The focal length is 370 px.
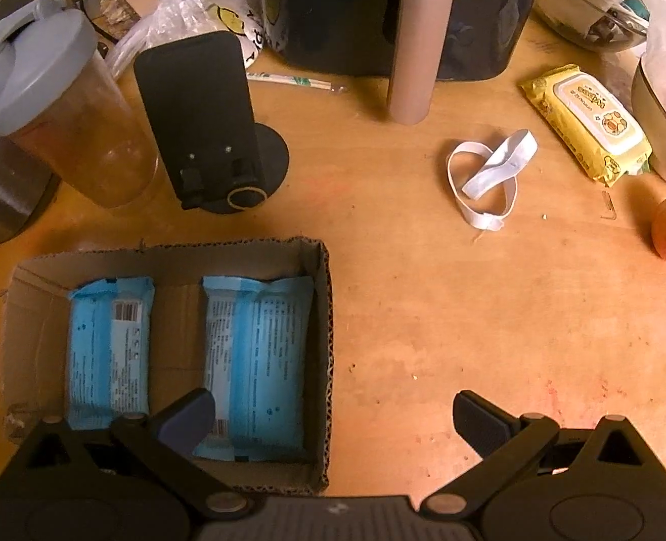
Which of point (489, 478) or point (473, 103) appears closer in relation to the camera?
point (489, 478)

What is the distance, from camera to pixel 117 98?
0.689ft

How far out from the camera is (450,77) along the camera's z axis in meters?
0.313

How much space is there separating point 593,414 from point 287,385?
25.3 cm

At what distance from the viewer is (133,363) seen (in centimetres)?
23.3

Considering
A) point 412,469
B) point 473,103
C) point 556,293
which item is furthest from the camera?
point 473,103

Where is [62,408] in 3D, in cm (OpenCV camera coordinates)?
(-22.3, 10.7, 23.4)

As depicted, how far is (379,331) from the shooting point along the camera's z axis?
0.264 metres

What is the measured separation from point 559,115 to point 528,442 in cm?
35.0

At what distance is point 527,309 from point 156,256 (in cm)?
27.1

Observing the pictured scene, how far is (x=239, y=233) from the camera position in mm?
285

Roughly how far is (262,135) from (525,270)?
0.248m

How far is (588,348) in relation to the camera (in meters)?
0.259

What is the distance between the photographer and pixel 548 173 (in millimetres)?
305

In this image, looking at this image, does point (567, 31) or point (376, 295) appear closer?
point (376, 295)

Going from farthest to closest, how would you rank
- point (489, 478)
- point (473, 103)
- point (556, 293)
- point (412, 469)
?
point (473, 103) → point (556, 293) → point (412, 469) → point (489, 478)

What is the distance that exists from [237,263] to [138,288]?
8.2 centimetres

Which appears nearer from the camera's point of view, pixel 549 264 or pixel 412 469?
pixel 412 469

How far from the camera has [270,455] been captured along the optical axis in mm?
216

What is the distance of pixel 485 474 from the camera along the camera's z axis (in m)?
0.059

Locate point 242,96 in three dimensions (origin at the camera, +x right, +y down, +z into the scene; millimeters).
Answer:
(-53, -105, 204)

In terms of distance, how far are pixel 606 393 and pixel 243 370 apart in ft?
0.966

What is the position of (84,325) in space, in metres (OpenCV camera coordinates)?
(-0.186, 0.037, 0.236)
